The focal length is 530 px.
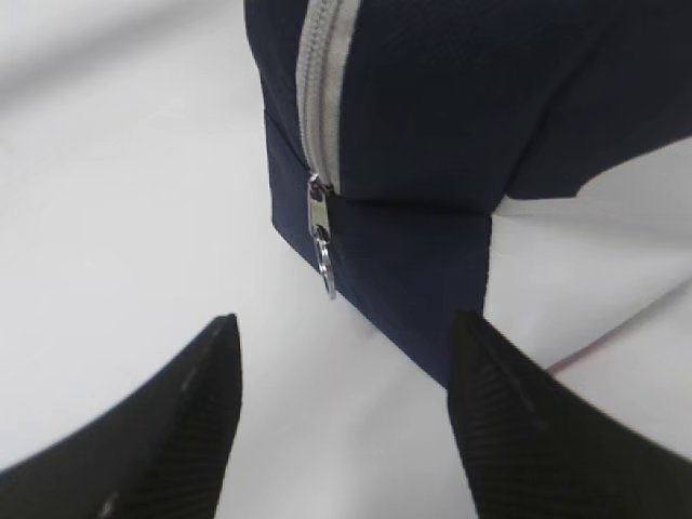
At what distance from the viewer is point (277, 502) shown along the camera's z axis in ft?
0.680

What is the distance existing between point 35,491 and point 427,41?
0.103 metres

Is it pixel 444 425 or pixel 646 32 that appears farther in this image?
pixel 444 425

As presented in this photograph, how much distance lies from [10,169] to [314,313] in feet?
0.826

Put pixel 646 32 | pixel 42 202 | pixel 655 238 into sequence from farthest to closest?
pixel 42 202 > pixel 655 238 > pixel 646 32

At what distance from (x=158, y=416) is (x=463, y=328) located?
60 millimetres

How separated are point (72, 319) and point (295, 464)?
5.71 inches

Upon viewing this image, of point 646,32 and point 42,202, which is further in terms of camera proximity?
point 42,202

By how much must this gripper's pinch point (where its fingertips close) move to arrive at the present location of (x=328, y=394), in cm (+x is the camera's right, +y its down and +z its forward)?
(-0.8, 4.2, 11.3)

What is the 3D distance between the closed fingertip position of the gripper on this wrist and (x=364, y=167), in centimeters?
5.3

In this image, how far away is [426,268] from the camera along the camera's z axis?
18.5 cm

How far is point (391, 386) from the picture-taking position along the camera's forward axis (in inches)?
9.15

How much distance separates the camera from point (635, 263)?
25.7cm

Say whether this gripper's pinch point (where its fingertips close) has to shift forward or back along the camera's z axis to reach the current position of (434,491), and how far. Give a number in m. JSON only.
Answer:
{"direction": "forward", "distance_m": 0.081}

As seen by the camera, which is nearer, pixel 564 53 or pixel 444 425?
pixel 564 53

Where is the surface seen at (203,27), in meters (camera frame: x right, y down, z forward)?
(-0.126, -0.185, 0.463)

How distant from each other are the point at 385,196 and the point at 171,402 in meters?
0.095

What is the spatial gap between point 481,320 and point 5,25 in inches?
22.71

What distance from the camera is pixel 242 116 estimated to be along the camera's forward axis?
37.4 centimetres

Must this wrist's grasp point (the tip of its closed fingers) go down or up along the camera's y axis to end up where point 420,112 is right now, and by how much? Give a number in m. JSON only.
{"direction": "up", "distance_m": 0.056}

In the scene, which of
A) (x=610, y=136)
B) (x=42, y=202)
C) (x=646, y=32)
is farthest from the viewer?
(x=42, y=202)

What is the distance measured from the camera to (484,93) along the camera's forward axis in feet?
0.400

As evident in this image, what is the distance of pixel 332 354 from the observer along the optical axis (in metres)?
0.246

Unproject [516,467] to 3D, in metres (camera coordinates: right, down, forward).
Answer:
(0.025, 0.034, 0.081)

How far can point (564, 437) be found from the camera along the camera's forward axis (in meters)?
0.072

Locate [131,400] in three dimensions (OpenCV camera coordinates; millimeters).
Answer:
(-34, 25, 83)

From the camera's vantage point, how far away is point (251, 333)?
0.850 feet
